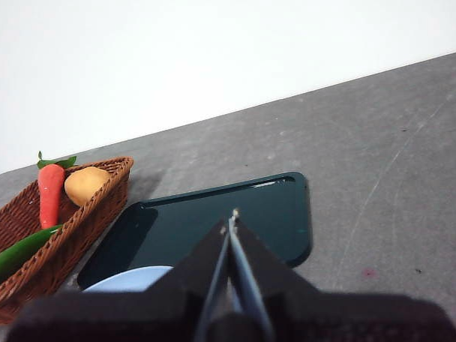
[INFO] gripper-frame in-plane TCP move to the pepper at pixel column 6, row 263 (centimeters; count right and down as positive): (-27.2, 19.4)
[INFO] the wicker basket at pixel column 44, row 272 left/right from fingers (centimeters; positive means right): -19.6
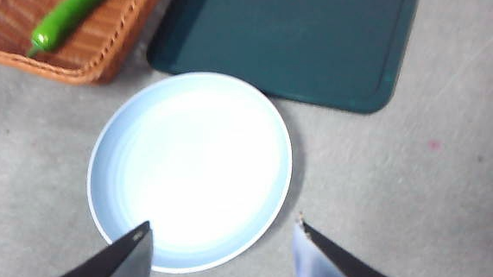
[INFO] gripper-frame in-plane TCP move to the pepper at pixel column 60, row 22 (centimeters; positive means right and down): (-18.9, -5.2)
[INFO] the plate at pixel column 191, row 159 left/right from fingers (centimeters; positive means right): -3.3
